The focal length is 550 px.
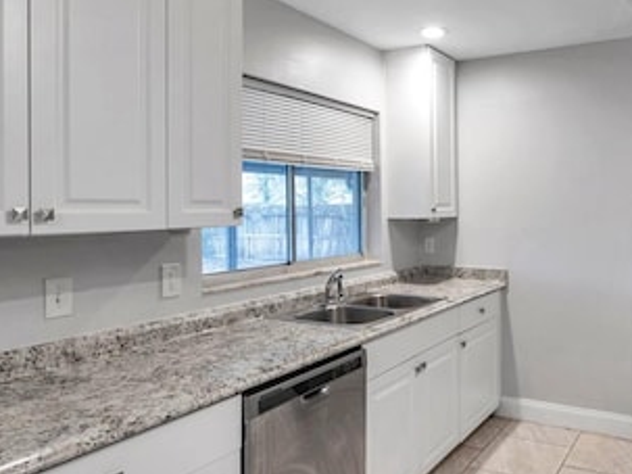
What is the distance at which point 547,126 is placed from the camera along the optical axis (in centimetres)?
322

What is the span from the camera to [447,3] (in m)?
2.56

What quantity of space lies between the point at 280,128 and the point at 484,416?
2.07 metres

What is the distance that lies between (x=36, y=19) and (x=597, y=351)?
10.2 feet

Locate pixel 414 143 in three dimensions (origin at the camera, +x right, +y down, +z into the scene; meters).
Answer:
(0.64, -0.59, 3.36)

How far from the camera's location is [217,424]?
163cm

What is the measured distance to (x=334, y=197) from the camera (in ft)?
10.9

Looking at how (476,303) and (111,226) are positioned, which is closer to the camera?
(111,226)

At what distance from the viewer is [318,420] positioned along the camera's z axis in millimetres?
1934

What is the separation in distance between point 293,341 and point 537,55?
243 centimetres

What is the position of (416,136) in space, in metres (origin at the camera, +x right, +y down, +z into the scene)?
(0.65, -0.63, 3.35)

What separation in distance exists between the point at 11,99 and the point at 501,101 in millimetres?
2765

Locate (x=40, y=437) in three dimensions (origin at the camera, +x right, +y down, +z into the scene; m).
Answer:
(-0.55, 0.41, 1.35)

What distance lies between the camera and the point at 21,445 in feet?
4.33

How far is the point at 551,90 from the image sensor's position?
3.19 metres

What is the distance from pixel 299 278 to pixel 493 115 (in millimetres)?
1718

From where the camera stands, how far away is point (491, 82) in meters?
3.45

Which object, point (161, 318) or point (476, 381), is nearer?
point (161, 318)

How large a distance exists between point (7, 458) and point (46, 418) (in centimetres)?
20

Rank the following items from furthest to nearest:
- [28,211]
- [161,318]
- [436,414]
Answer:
[436,414]
[161,318]
[28,211]

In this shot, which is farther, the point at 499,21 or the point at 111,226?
the point at 499,21

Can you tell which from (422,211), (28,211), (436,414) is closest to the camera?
(28,211)

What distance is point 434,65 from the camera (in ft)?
10.9
